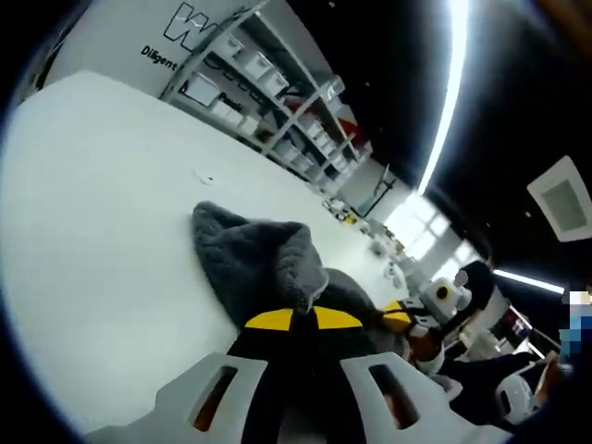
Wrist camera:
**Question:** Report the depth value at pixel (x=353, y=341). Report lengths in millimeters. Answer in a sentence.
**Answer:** It's about 71 millimeters away.

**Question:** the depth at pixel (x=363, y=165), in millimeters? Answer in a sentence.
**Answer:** It's roughly 5780 millimeters from the lens.

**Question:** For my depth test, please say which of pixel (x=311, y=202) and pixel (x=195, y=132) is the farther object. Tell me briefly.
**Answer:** Probably pixel (x=311, y=202).

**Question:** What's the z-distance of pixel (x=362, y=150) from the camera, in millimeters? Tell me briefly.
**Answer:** 4828 millimeters.

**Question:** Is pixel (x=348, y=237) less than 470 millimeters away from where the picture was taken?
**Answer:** nope

